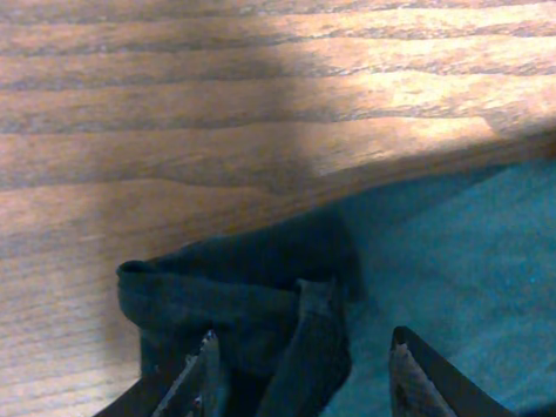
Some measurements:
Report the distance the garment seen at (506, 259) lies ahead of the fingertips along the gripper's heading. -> About 3.4 cm along the axis.
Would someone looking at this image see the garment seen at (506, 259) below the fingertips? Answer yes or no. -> No.
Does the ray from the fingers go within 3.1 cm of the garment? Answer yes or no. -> no
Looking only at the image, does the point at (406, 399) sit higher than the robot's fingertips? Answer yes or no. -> No.
